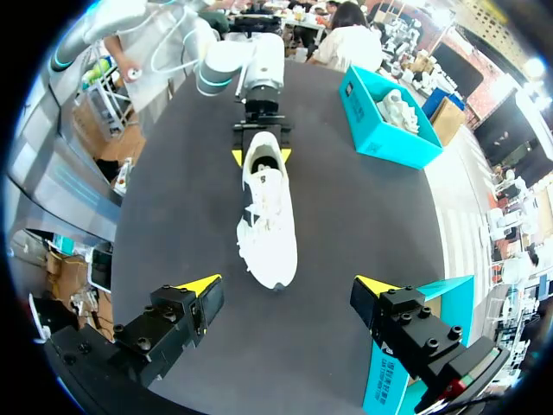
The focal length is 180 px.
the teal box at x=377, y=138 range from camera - 43.0 cm
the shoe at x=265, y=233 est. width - 8.8 cm
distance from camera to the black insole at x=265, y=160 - 37.6 cm
